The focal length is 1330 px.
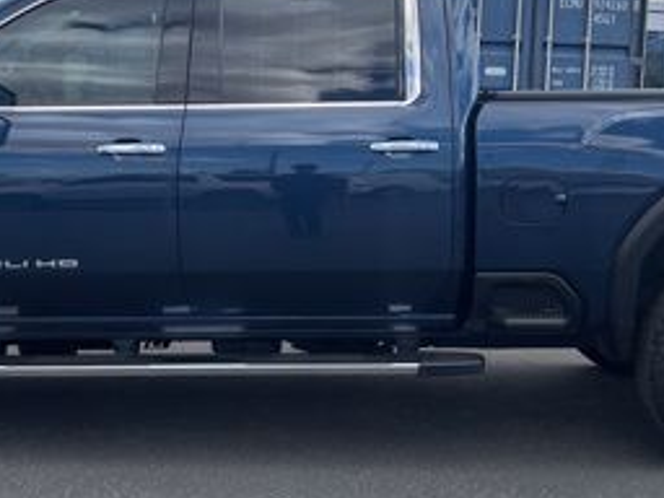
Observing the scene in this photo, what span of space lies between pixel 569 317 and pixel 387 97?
3.83 ft

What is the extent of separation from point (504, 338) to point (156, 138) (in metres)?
1.66

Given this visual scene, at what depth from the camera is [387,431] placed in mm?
6024

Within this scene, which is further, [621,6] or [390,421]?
[621,6]

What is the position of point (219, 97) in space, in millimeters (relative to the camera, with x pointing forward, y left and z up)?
(5401, 461, 621)

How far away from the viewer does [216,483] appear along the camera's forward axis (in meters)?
5.23

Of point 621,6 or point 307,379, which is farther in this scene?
point 621,6

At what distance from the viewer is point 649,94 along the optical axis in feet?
17.8

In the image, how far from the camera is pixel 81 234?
529cm

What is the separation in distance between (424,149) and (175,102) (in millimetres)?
1030

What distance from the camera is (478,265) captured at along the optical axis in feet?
17.7

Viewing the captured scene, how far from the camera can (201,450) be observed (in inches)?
223

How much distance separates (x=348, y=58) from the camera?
548cm

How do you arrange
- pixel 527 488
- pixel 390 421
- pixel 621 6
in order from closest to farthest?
1. pixel 527 488
2. pixel 390 421
3. pixel 621 6

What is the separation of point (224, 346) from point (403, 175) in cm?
106

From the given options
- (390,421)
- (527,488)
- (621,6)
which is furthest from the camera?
(621,6)

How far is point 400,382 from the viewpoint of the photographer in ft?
22.9

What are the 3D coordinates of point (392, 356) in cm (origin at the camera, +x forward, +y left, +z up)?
(554, -25, -45)

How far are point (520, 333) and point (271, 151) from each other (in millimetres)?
1278

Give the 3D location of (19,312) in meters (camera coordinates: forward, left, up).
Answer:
(5.43, 1.28, -0.26)

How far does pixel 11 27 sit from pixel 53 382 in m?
2.16

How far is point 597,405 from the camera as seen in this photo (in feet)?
21.6
